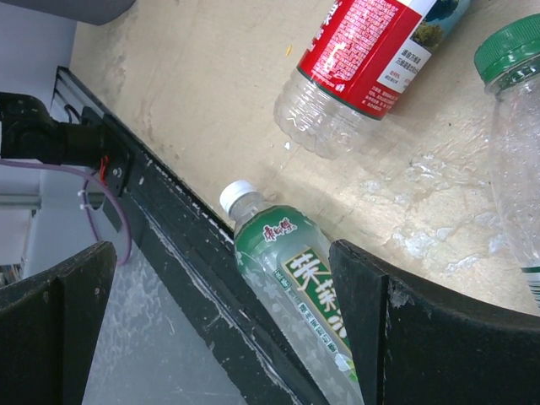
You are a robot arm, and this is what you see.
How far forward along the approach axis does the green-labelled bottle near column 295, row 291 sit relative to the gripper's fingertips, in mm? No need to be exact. 17 mm.
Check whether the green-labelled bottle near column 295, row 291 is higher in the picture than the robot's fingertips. No.
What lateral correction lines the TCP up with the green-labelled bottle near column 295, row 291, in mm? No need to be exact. 44 mm right.
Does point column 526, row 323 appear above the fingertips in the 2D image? No.
